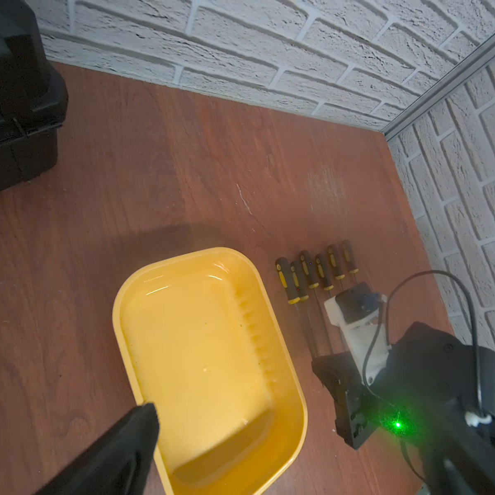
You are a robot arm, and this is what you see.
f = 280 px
The along-axis distance from the fingertips to the yellow storage box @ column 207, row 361 works out to 19.1 centimetres.
Laterally, the yellow storage box lies away from the gripper tips by 10.2 centimetres left.
